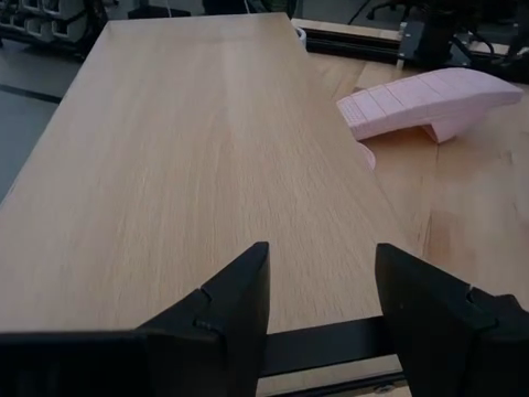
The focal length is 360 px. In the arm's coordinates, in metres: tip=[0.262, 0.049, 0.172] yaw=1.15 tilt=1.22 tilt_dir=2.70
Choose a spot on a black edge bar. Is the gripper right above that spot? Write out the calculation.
Black edge bar: at (304, 349)
Spot straight below the gripper: (314, 331)
Gap right in the picture ≈ -0.005 m
Gap up in the picture ≈ -0.016 m
Picture right, in the arm's axes = (cos(yaw), sin(yaw)) = (cos(1.15), sin(1.15)) = (0.408, 0.913)
Picture up, in the arm's axes = (-sin(yaw), cos(yaw)) = (-0.913, 0.408)
Move = gap right × picture right + gap up × picture up = -0.005 × (0.408, 0.913) + (-0.016) × (-0.913, 0.408) = (0.013, -0.011) m
New position = tip + move = (0.262, 0.049) + (0.013, -0.011) = (0.275, 0.038) m
Length of the move = √(0.013² + (-0.011)²) = 0.017 m
Lined up (within 0.02 m)? 0.017 < 0.02, so yes
